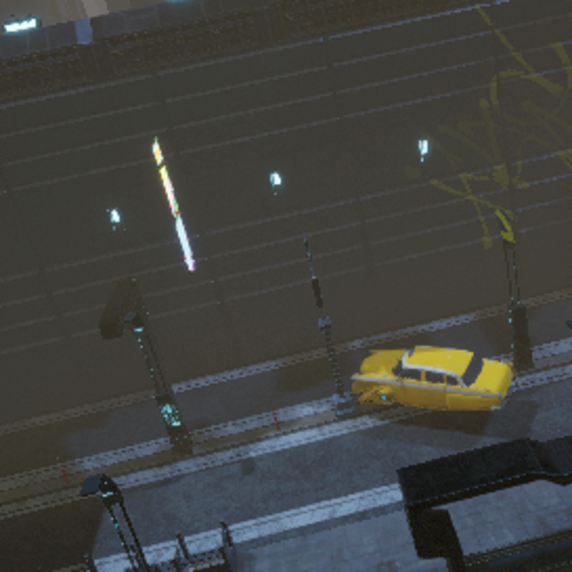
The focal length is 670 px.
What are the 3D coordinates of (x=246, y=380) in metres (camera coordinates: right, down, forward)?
(-1.39, 3.57, 26.95)

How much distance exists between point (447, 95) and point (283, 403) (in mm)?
12706

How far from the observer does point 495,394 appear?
776 inches

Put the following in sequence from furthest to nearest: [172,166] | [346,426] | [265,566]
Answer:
[172,166], [346,426], [265,566]

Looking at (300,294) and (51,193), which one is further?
(300,294)

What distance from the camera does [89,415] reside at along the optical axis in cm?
2751

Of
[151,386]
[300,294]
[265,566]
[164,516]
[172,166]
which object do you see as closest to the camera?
[265,566]

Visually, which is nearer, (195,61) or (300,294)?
(195,61)

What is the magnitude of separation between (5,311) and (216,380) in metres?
8.27

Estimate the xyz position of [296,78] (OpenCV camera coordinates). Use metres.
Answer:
(0.46, -7.36, 23.14)

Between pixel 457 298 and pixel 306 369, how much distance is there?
683 centimetres

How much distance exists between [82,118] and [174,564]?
1462cm

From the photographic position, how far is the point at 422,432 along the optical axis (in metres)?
21.5

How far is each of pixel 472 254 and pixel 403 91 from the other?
718 cm

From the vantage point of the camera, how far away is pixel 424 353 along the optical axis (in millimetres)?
21531

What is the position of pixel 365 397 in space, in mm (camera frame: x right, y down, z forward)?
(2763, 3593, 22443)

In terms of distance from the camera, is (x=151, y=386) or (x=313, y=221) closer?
(x=313, y=221)

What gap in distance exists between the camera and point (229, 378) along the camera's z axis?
27420 millimetres

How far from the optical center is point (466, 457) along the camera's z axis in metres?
14.6

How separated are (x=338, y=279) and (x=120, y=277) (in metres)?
8.25

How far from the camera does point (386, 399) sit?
71.6 ft

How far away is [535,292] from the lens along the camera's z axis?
27224 mm

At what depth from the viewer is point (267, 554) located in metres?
18.8
